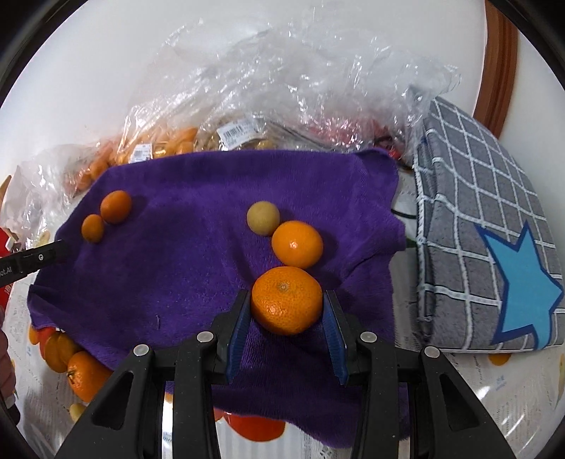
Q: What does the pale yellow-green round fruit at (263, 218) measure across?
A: 2.6 cm
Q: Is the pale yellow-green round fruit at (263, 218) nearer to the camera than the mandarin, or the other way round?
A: The mandarin
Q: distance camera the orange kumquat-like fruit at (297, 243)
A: 13.9 cm
